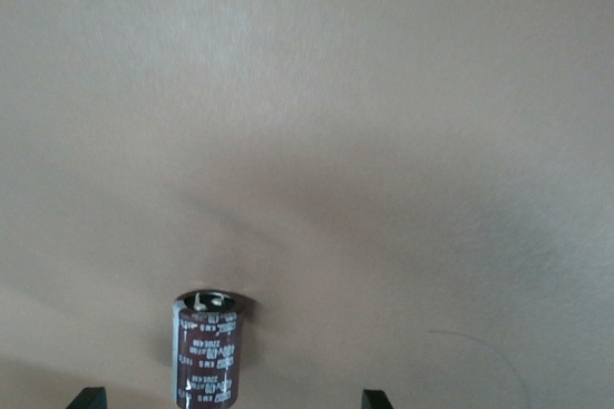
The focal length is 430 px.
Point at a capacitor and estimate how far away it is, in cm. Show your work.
Location: (208, 318)
Edge pixels: (174, 352), (240, 352)
Apparent size = 240 − 174 = 66 px
Real size ≈ 2.7 cm
Depth = focal length × real size ÷ apparent size = 430 × 2.7 ÷ 66 = 17.6 cm
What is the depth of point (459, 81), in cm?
16.1
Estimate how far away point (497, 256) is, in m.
0.177
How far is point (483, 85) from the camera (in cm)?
16.1
